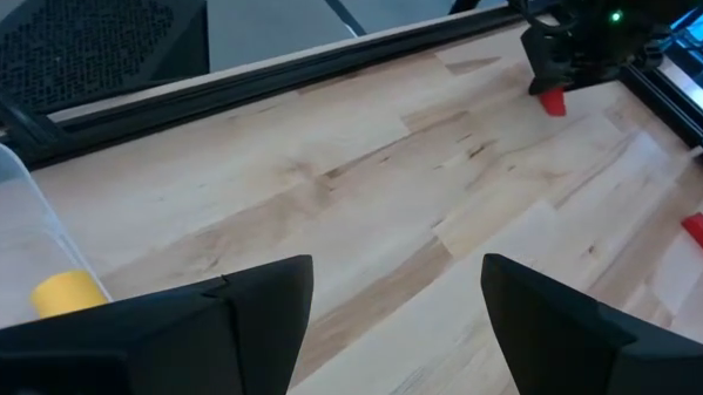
If I drew a straight line from the yellow block at (68, 292) to the surface at (462, 341), how long would it be? No need to be exact. Reply in plain English.
Answer: The distance is about 273 mm.
If I drew a straight line from the surface at (508, 41) to the surface at (641, 284), how long would it be? No need to be exact. Reply in plain English.
Answer: The distance is about 366 mm.
If I drew a straight line from the surface at (36, 292) to the surface at (397, 204), how long would it be? No need to be exact. Reply in plain English.
Answer: The distance is about 262 mm.
